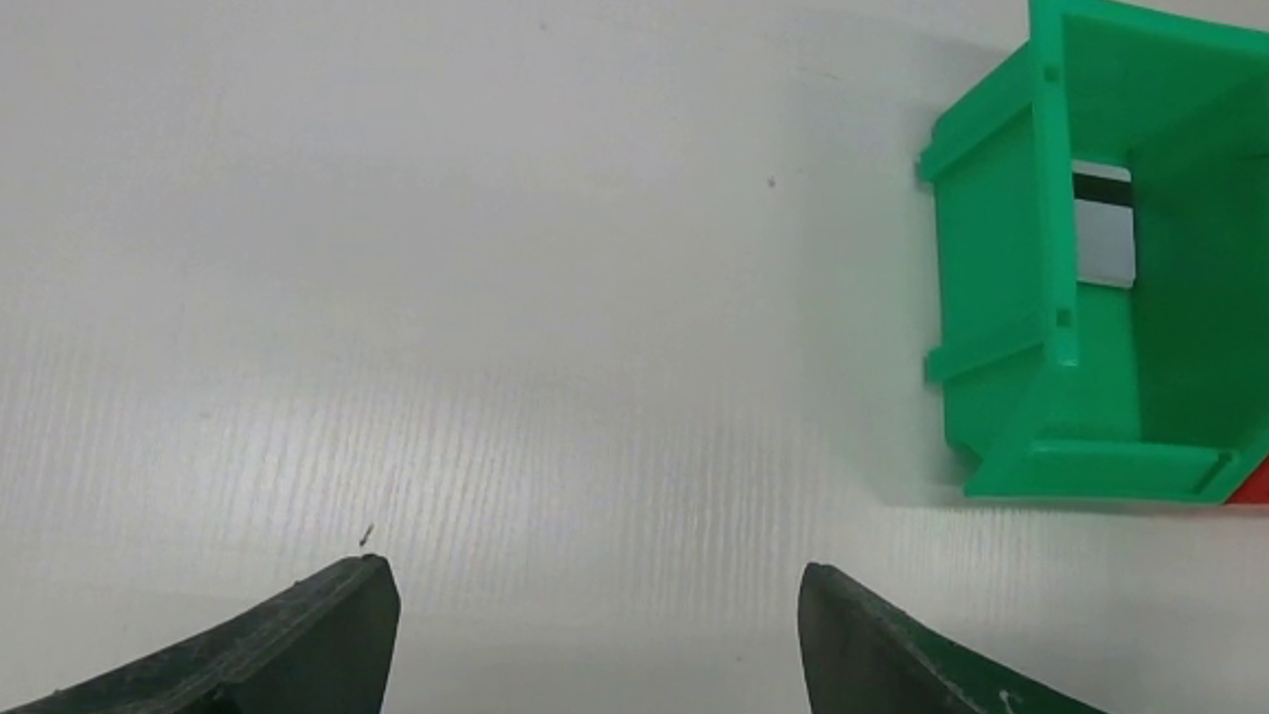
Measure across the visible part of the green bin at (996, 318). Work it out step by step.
Physical size ≈ 18.4 cm
Opposite edges: (1115, 3), (1115, 498)
Size in the image = 498 − 3 = 495 px
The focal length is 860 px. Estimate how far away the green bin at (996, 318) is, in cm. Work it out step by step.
Distance from the camera = focal length × physical size / size in the image = 860 × 18.4 / 495 = 32.0 cm
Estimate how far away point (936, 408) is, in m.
0.358
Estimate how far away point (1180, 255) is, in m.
0.363
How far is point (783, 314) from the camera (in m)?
0.347
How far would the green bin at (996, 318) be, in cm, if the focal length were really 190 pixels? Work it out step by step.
Distance from the camera = focal length × physical size / size in the image = 190 × 18.4 / 495 = 7.1 cm
